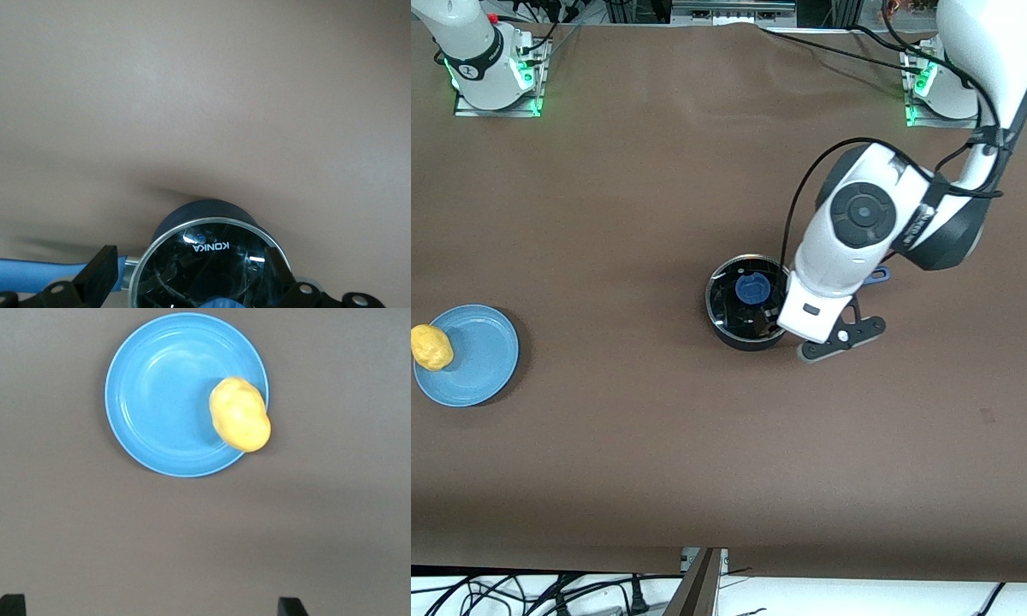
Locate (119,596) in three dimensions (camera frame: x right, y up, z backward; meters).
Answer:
(-0.118, -0.185, -0.584)

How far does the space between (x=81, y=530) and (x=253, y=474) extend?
24.0 cm

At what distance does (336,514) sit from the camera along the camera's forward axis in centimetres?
58.6

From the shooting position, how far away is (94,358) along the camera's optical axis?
52.3 cm

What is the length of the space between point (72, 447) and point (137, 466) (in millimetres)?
87

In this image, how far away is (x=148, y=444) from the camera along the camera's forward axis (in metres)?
0.537

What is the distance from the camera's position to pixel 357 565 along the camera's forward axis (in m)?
0.602

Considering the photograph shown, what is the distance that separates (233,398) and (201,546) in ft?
0.689

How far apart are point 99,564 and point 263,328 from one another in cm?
37.6

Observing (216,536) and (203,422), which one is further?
(216,536)

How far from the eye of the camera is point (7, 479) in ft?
1.778

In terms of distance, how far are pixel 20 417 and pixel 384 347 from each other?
0.472 metres

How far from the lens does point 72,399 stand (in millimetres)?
530

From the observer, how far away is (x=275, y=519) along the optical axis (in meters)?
0.581

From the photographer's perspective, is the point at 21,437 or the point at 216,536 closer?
the point at 21,437

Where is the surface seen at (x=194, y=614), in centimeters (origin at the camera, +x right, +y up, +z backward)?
(-1.5, -21.1, -59.8)

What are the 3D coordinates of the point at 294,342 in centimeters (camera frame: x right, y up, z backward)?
(11.1, 15.0, -53.9)

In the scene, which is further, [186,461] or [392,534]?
[392,534]

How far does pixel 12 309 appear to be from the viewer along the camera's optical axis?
50.3 centimetres

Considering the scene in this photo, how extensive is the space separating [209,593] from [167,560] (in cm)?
7.6

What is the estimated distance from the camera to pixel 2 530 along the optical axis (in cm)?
55.4
